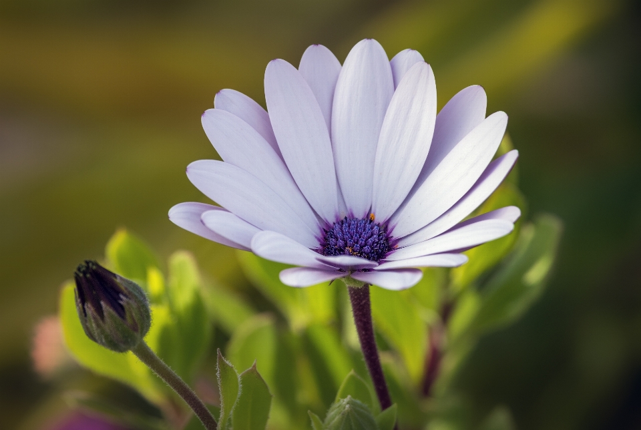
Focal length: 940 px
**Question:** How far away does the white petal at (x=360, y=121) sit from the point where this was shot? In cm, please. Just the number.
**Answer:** 16.5

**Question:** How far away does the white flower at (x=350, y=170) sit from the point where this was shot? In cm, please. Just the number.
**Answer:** 17.1

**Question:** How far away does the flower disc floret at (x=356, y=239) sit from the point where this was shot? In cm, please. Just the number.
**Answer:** 17.3

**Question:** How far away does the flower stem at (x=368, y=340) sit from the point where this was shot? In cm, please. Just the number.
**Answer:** 15.3

